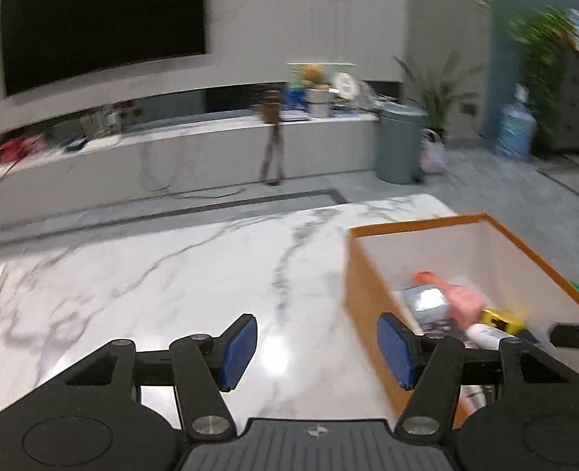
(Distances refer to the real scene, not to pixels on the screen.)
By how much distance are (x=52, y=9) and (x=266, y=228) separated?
70.26 inches

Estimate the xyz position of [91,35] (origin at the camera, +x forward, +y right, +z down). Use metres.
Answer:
(1.426, -1.046, -1.021)

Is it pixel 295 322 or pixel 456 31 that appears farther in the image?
pixel 456 31

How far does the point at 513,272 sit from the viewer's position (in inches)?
16.30

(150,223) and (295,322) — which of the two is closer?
(295,322)

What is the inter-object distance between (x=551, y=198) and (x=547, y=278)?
1894 mm

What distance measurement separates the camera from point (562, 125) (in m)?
2.164

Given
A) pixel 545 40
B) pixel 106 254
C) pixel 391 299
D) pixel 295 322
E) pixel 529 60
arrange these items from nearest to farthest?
1. pixel 391 299
2. pixel 295 322
3. pixel 106 254
4. pixel 545 40
5. pixel 529 60

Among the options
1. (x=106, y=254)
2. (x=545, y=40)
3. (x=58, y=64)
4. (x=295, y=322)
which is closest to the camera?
(x=295, y=322)

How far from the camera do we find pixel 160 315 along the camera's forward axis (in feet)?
1.552

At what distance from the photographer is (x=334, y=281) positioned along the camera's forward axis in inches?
20.99

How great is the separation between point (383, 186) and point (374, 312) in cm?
156.9

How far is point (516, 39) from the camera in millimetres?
1998

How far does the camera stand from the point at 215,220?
5.185 ft

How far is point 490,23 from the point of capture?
1937 mm

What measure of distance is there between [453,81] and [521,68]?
72.5 cm

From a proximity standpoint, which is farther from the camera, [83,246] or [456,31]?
[456,31]

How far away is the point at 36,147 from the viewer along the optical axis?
1.690 m

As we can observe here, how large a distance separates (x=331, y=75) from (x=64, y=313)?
1.880 meters

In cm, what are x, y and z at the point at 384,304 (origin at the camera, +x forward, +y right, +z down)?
(33.6, 9.2, 6.8)

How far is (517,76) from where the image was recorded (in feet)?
7.138

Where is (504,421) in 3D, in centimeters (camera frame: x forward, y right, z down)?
(5.3, 4.1, 3.6)

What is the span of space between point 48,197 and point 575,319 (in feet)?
6.973
